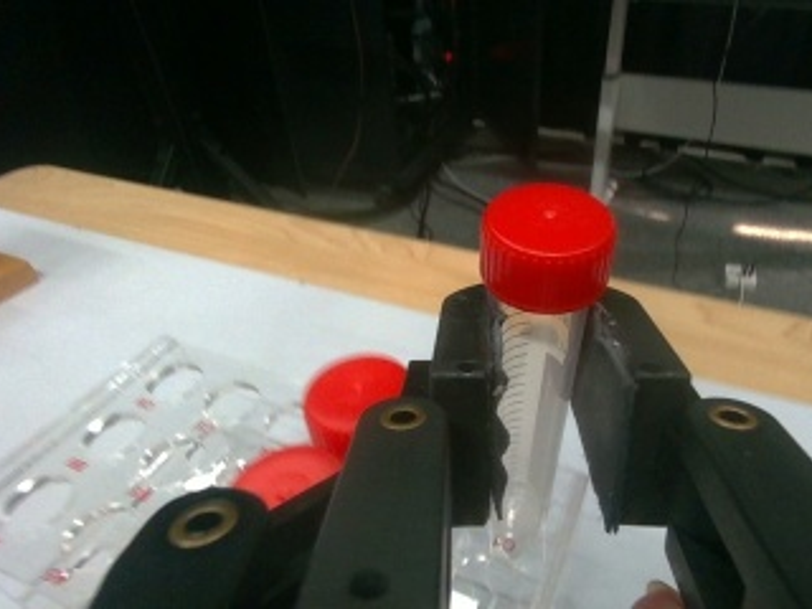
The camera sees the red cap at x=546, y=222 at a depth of 7 cm.
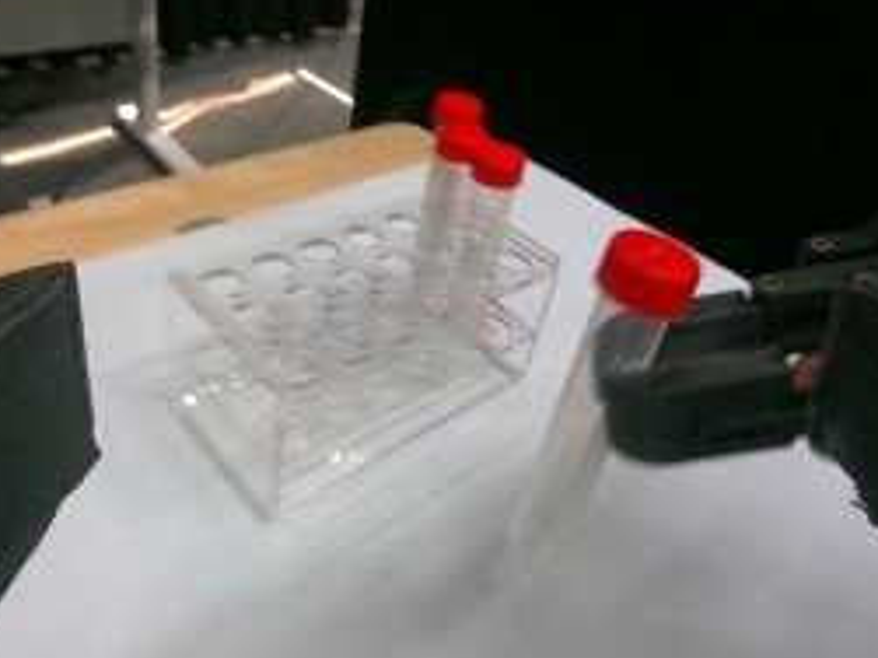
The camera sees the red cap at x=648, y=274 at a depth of 16 cm.
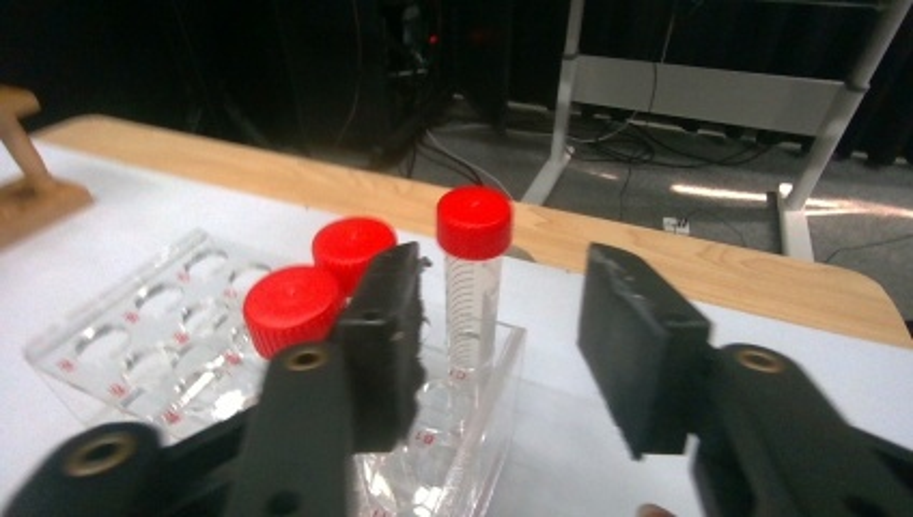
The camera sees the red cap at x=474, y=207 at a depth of 12 cm.
